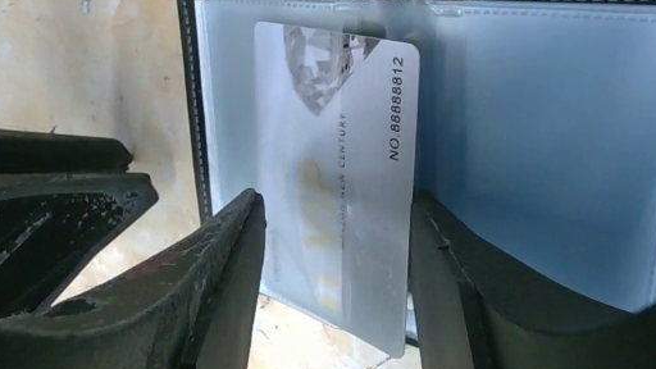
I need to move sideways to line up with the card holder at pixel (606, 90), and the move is 59mm right.
